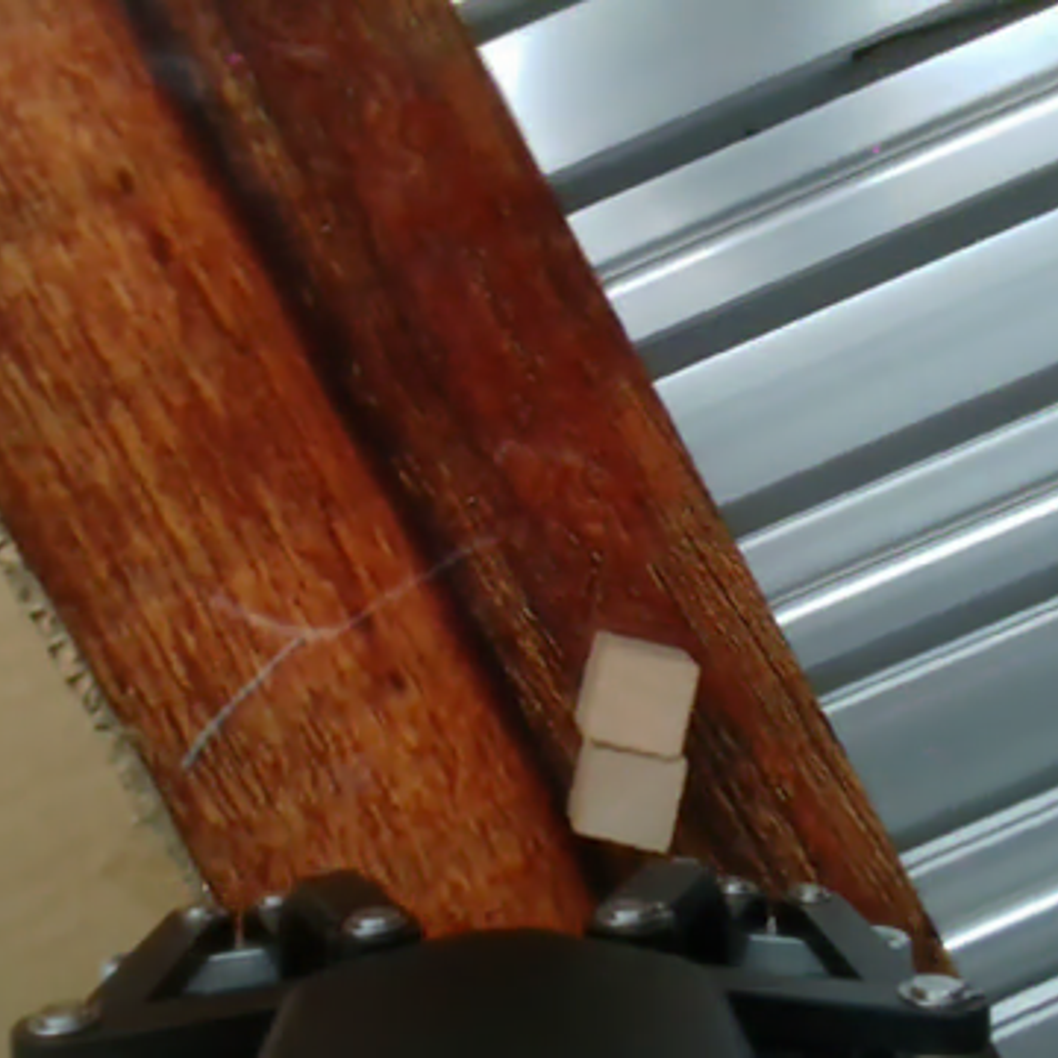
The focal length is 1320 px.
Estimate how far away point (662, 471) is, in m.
0.285
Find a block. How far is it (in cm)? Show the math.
Location: (645, 674)
Edges: (582, 681), (690, 708)
Apparent size = √((690 - 582)² + (708 - 681)²) = 111 px
Actual size ≈ 2.2 cm
Depth = focal length × actual size / apparent size = 1320 × 2.2 / 111 = 26.2 cm
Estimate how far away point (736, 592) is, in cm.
28.6
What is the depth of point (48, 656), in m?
0.277
